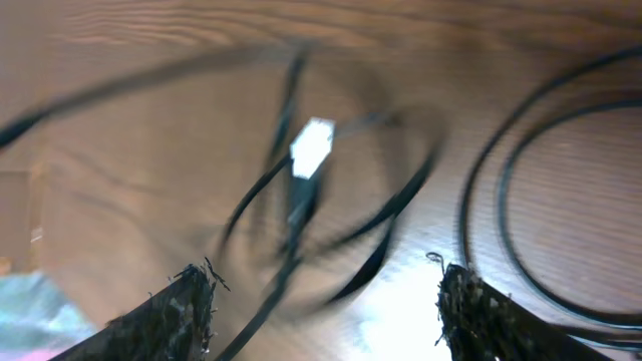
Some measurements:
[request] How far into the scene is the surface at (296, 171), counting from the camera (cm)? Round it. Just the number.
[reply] 29
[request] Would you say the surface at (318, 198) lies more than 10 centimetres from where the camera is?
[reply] yes
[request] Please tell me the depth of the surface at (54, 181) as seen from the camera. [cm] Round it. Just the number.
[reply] 60
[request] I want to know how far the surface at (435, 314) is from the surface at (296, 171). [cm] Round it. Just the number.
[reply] 16
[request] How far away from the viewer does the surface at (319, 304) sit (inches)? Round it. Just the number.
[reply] 11
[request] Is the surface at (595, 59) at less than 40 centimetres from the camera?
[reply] yes
